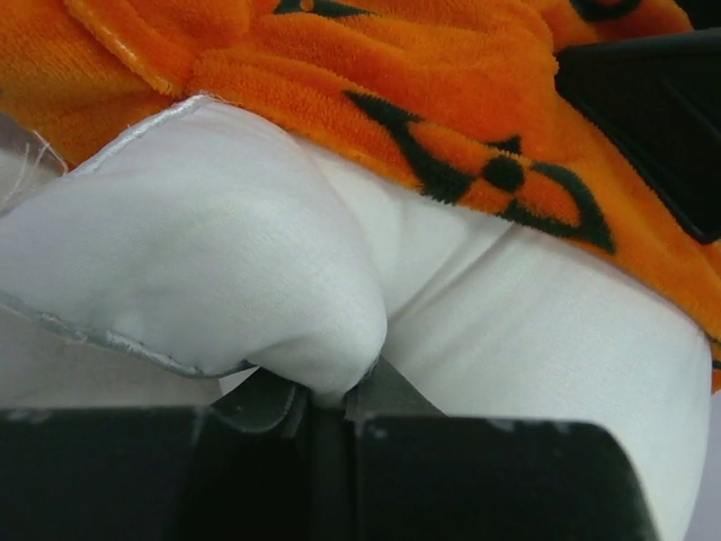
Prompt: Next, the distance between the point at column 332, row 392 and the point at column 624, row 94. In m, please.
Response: 0.147 m.

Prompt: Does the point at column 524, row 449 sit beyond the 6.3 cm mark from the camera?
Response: No.

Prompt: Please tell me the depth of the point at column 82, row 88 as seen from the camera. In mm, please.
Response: 125 mm.

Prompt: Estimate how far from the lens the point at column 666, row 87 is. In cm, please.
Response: 14.4 cm.

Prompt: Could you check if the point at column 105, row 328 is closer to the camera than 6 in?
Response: Yes.

